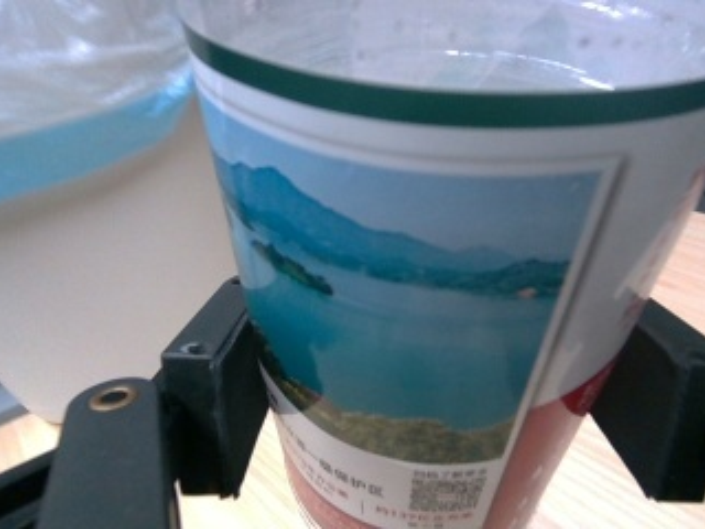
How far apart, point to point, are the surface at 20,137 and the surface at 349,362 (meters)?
Around 0.214 meters, point to point.

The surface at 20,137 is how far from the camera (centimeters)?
20.6 centimeters or so.

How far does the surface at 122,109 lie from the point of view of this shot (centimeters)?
The camera is 22.3 centimeters from the surface at 122,109.

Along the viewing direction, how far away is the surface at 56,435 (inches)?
Approximately 12.3 inches.

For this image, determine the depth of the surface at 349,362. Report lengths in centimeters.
That's 5.5 centimeters.

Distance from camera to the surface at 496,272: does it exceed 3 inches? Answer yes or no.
no

